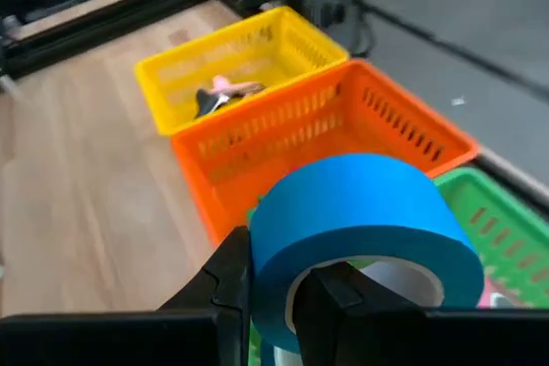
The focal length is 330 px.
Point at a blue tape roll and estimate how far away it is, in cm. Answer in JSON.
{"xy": [357, 207], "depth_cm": 7.2}
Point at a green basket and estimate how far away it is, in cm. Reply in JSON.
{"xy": [514, 240], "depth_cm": 15.5}
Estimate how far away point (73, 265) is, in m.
0.244
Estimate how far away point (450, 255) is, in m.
0.074
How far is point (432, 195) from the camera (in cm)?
8.2
